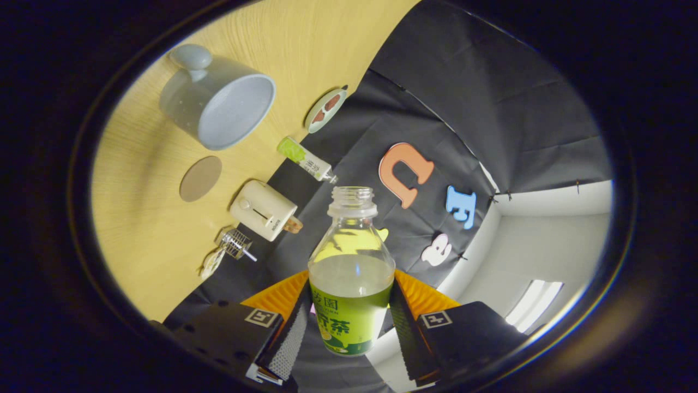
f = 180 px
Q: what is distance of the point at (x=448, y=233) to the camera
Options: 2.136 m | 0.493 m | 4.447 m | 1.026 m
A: 1.026 m
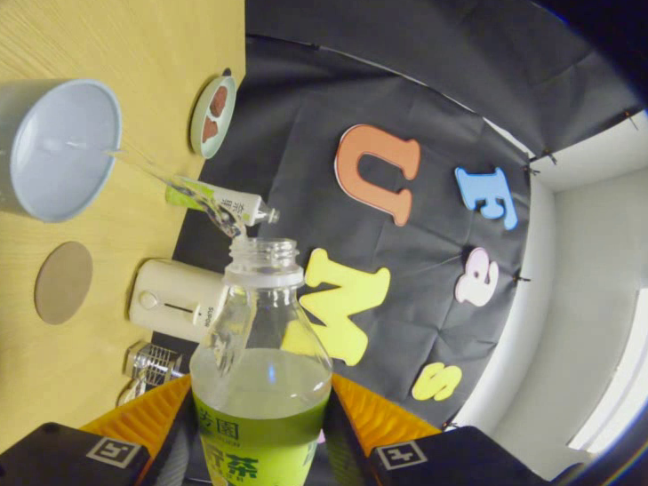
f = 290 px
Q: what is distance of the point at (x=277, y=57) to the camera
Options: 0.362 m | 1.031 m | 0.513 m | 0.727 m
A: 0.727 m
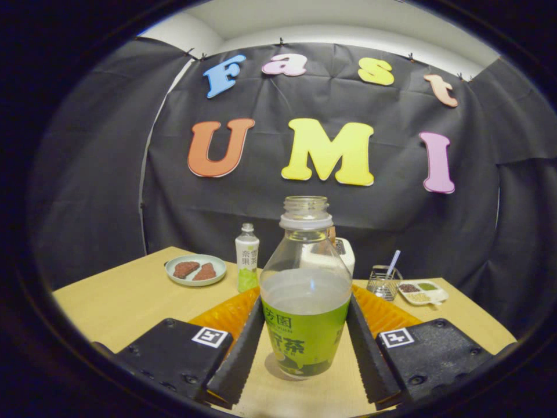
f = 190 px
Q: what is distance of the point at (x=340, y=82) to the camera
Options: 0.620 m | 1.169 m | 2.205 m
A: 0.620 m
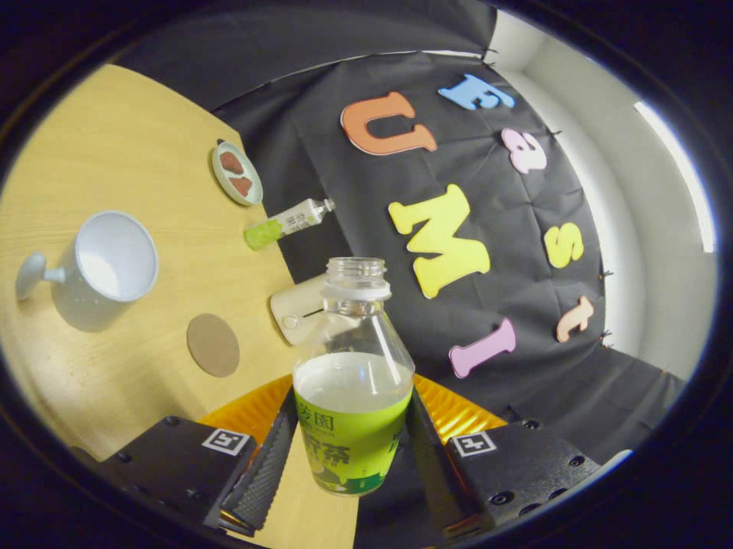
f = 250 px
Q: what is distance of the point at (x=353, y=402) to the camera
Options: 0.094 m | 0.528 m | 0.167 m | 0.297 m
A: 0.094 m
